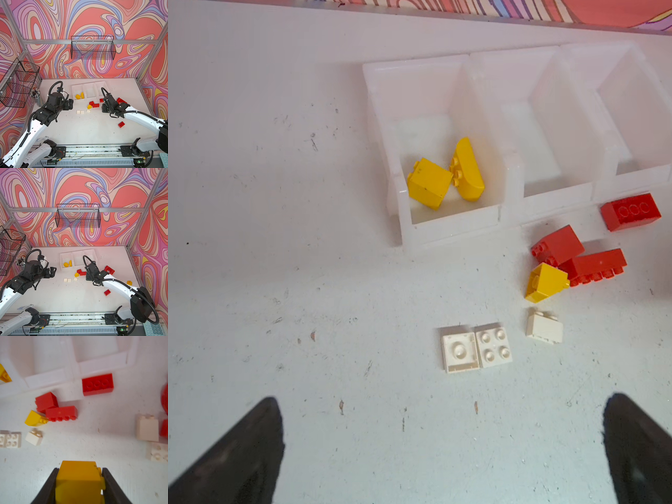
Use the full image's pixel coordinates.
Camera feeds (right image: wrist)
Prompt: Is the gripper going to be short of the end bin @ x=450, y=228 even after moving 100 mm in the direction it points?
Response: Yes

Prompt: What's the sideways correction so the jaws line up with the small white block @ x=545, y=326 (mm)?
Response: Looks like 112 mm right.

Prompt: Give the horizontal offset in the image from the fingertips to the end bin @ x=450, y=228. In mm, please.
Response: 16 mm right, more or less.

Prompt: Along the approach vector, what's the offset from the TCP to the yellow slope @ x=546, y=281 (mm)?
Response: 233 mm in the pointing direction.

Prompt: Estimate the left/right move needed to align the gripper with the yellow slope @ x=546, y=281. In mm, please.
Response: 114 mm right, approximately.

